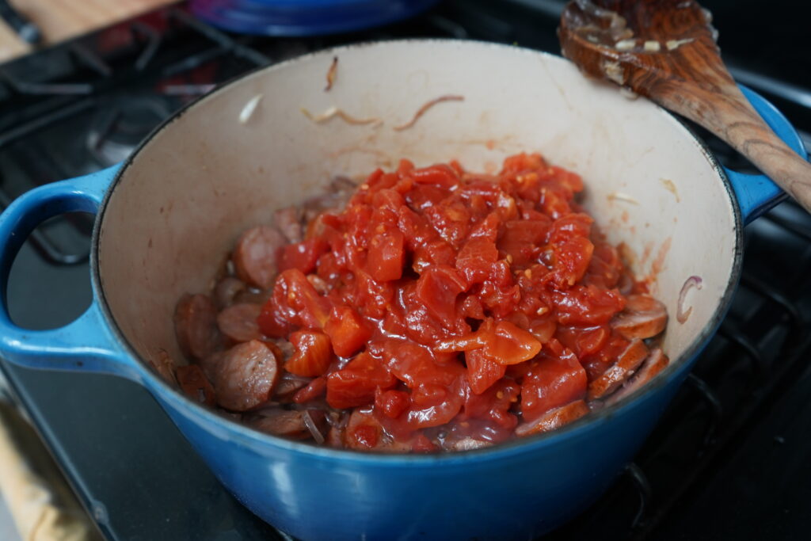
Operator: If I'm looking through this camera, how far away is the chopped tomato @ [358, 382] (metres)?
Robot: about 0.419 m
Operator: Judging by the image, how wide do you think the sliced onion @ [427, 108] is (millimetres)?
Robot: about 4 mm
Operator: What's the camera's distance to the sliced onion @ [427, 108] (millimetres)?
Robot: about 531 mm
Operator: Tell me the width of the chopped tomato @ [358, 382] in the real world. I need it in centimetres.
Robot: about 2.0 cm
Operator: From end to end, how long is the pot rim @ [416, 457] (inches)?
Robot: about 8.3 in
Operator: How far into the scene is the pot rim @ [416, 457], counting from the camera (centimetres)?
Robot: about 31.4 cm
